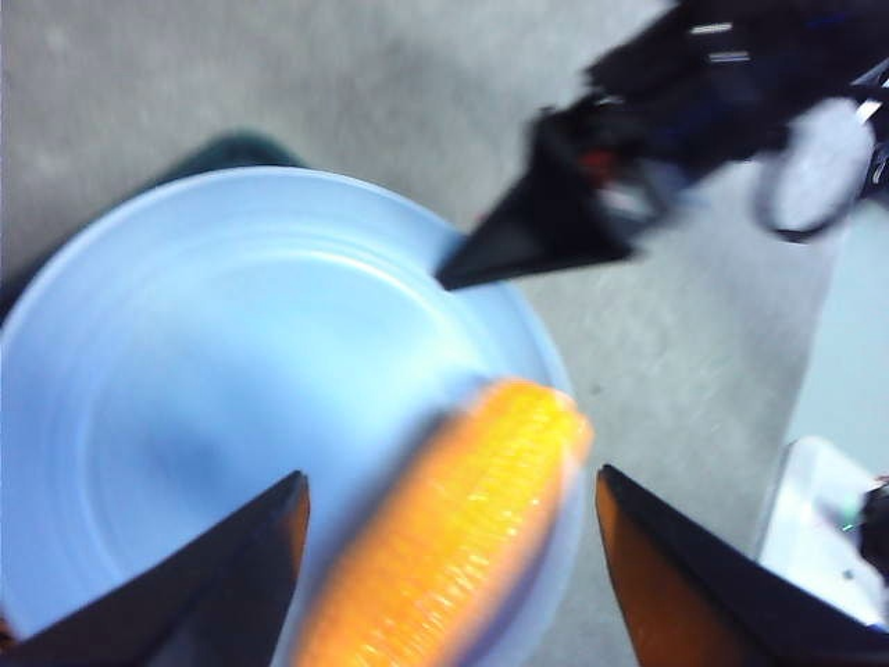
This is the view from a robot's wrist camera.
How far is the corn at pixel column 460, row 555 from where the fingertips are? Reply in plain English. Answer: The corn at pixel column 460, row 555 is located 11.2 centimetres from the end effector's fingertips.
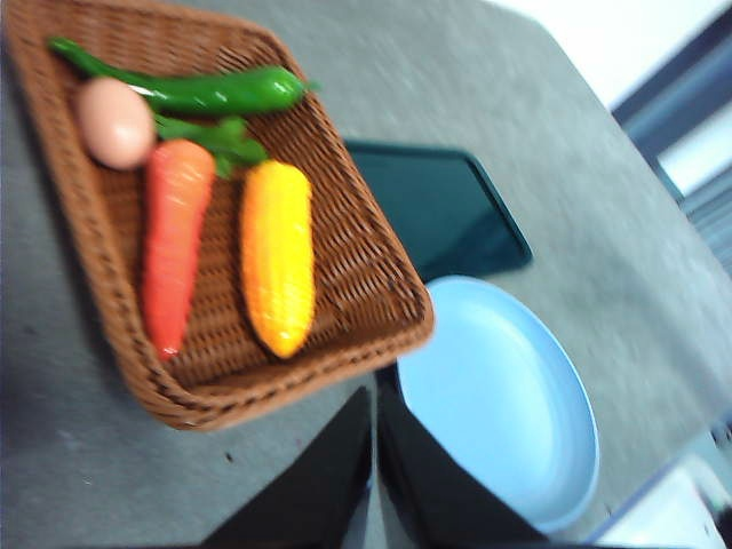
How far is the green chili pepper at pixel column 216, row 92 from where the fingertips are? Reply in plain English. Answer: The green chili pepper at pixel column 216, row 92 is located 32.4 centimetres from the end effector's fingertips.
